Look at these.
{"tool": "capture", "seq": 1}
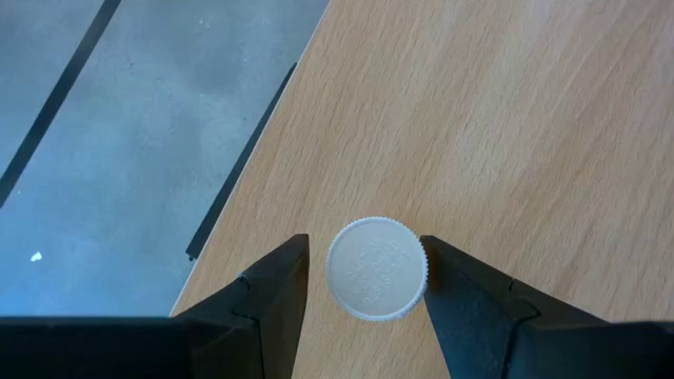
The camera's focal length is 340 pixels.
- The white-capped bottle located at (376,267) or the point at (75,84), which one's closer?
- The white-capped bottle located at (376,267).
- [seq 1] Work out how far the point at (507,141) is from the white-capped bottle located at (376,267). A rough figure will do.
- 0.10 meters.
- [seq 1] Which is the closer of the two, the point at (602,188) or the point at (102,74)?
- The point at (602,188).
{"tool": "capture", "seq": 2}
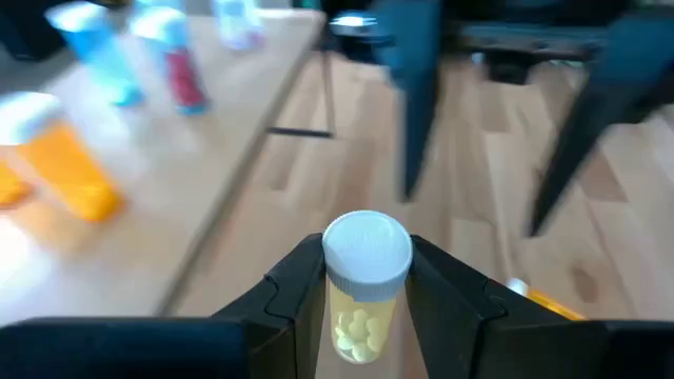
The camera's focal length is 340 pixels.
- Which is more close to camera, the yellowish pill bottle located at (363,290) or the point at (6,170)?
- The yellowish pill bottle located at (363,290).
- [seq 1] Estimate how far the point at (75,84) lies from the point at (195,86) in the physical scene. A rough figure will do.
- 0.42 meters.
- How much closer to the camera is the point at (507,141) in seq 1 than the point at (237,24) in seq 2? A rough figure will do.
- 0.15 meters.
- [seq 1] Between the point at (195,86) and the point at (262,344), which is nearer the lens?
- The point at (262,344).
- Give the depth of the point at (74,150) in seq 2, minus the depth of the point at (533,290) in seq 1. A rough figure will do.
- 0.09 meters.
